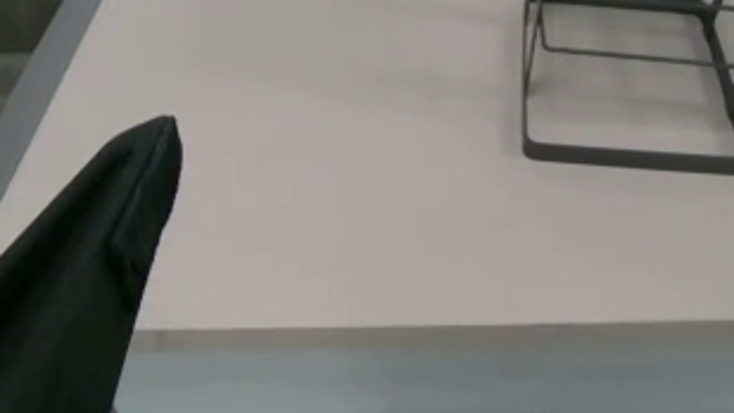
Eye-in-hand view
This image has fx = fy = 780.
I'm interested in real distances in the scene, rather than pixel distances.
Query: Give an estimate of the distance between the point at 469,1 and the point at 616,409.
Result: The point at 469,1 and the point at 616,409 sit about 25.3 cm from each other.
Query: From the camera, how far is the point at 469,1?
Result: The point at 469,1 sits 46.9 cm from the camera.
Query: Depth ordering question: the point at 488,195 in front of the point at 602,43 relative to the camera? True or false?
Result: true
Query: If you measured from the camera, how much farther would the point at 286,354 be than the point at 110,205?
Result: The difference in camera distance, the point at 286,354 minus the point at 110,205, is 20.2 cm.
Query: How far is the point at 616,409 from me, looking through this camera?
Result: The point at 616,409 sits 38.4 cm from the camera.
Query: how far the point at 276,91 from the point at 110,205
Result: The straight-line distance between the point at 276,91 and the point at 110,205 is 31.3 cm.
